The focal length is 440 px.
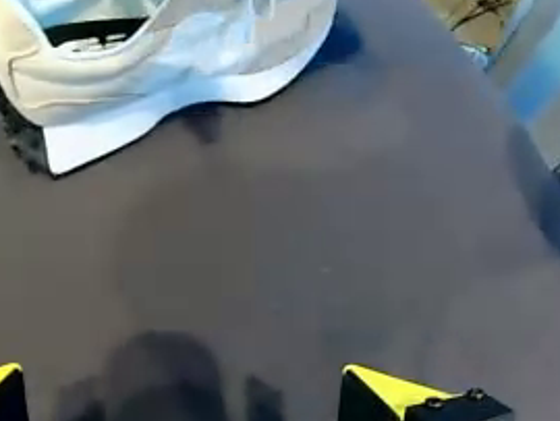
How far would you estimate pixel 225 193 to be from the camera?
28.7 centimetres

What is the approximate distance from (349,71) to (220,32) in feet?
0.480

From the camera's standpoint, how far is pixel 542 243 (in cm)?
33.6

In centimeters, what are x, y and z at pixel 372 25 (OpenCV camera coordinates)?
(10.0, -18.3, 41.0)

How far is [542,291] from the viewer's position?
31.5 cm

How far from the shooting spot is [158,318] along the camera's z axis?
0.790 feet

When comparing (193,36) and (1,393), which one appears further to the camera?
(193,36)

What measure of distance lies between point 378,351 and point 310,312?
0.169 ft

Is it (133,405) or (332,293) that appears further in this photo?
(332,293)

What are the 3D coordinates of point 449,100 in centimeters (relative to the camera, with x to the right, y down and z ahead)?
(16.3, -10.0, 38.4)

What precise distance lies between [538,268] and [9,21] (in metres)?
0.412

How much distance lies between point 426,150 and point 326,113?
8.9 cm

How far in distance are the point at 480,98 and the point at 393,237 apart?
20.3 centimetres

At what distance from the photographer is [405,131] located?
0.351m

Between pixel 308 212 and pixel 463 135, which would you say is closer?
pixel 308 212

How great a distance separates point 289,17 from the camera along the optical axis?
0.295 metres

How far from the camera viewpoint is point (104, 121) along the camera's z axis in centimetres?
25.6

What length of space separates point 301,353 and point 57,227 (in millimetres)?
170

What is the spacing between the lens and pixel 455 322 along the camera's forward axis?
284 millimetres

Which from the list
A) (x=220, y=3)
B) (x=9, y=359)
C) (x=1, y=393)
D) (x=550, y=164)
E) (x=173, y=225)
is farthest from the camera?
(x=550, y=164)

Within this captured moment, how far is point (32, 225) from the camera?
246mm

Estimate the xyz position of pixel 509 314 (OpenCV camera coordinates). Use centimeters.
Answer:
(17.9, 7.7, 29.7)

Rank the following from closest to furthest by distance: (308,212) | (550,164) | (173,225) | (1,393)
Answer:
(1,393)
(173,225)
(308,212)
(550,164)
